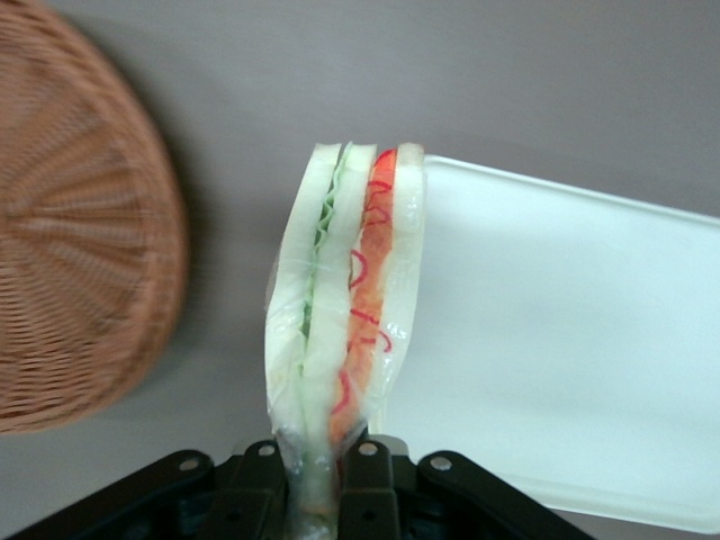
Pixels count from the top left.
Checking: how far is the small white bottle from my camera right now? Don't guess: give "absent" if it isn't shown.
absent
At which pixel can you see the sandwich, and how far away, in cm? Don't guess: give "absent" if it isn't shown.
(x=344, y=304), 13.3 cm
